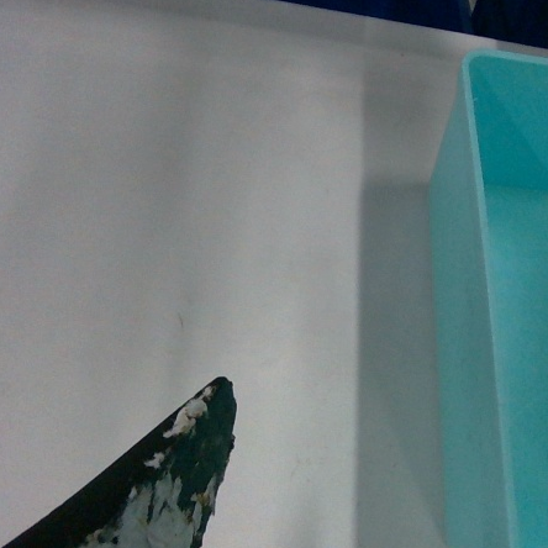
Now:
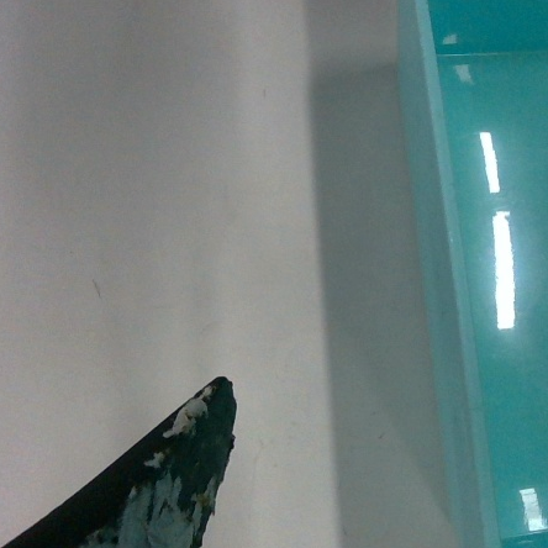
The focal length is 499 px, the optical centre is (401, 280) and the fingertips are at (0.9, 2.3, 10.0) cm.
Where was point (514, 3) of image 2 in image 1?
[516, 154]
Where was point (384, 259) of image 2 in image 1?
[408, 327]
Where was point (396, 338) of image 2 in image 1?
[413, 389]
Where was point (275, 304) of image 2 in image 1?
[320, 350]
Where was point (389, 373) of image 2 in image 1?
[405, 416]
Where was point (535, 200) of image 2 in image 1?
[522, 295]
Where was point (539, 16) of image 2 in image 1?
[532, 165]
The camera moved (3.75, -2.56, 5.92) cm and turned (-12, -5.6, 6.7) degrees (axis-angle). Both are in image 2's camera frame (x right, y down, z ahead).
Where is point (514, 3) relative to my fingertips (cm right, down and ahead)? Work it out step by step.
In image 1: (516, 154)
Lens distortion: small
Corrected for the turn = (516, 154) rotated by (12, 5.6, -6.7) degrees = (557, 12)
Parallax in x = 557 - 514 = 43 px
Pixels from centre = 557 - 401 = 156 px
Depth = (focal length * move right - pixels from centre * move ahead) / parallax = (499 * 3.75 - 156 * 5.92) / 43 = (1871.25 - 923.52) / 43 = 947.73 / 43 = 22.0 cm
Right of the camera ≈ 5.0 cm
Down from the camera ≈ -12.4 cm
From the fingertips = (right, down, depth) - fingertips = (5.0, -12.4, 22.0) - (0.9, 2.3, 10.0) = (4.1, -14.7, 12.0) cm
Is that point where the fingertips would close? no
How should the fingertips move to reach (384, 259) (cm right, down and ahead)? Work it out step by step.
In image 1: (408, 327)
Lens distortion: small
Corrected for the turn = (408, 327) rotated by (12, 5.6, -6.7) degrees = (456, 218)
Parallax in x = 456 - 384 = 72 px
Pixels from centre = 456 - 401 = 55 px
Depth = (focal length * move right - pixels from centre * move ahead) / parallax = (499 * 3.75 - 55 * 5.92) / 72 = (1871.25 - 325.6) / 72 = 1545.65 / 72 = 21.5 cm
Right of the camera = (x - centre x) * depth / focal length = (384 - 401) * 21.5 / 499 = -0.7 cm
Down from the camera = (y - centre y) * depth / focal length = (259 - 280) * 21.5 / 499 = -0.9 cm
From the fingertips = (right, down, depth) - fingertips = (-0.7, -0.9, 21.5) - (0.9, 2.3, 10.0) = (-1.6, -3.2, 11.5) cm
Is that point where the fingertips would close? no
